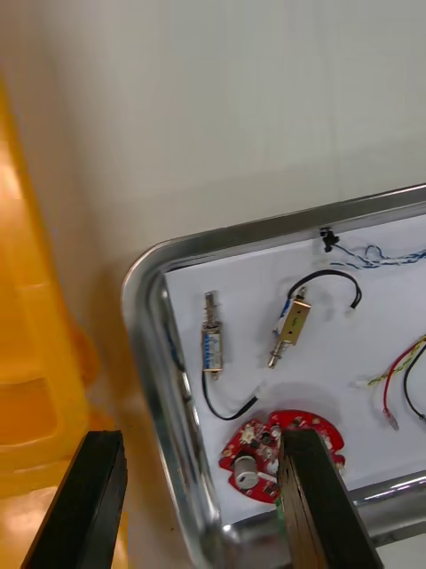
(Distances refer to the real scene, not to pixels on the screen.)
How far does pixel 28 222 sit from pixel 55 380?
0.254 ft

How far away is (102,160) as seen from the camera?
221mm

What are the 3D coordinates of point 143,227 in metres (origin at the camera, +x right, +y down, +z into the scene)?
(-0.040, -0.032, 0.230)

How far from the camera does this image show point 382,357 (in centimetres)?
26.7

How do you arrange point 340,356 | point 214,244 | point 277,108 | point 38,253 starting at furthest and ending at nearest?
point 340,356
point 277,108
point 214,244
point 38,253

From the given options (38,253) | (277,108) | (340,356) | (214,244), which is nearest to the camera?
(38,253)

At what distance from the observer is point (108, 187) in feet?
0.734

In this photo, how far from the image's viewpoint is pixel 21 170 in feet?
0.520

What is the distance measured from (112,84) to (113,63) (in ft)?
0.039

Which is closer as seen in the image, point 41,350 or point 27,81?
point 41,350

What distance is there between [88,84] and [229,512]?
0.326m

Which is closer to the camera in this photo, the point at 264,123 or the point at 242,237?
the point at 242,237

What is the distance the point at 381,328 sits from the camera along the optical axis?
26.3 cm

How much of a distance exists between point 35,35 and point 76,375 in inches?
7.82

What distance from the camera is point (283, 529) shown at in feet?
0.893

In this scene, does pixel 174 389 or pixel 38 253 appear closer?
pixel 38 253

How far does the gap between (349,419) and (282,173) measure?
19.5cm

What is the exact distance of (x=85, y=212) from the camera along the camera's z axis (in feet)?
0.736

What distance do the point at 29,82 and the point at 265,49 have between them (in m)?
0.149

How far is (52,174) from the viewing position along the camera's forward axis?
0.218 m

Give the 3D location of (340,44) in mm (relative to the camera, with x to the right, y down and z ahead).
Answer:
(90, -153, 228)

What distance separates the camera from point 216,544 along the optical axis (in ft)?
0.860

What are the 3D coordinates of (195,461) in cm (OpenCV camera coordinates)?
(-0.7, 13.7, 25.6)
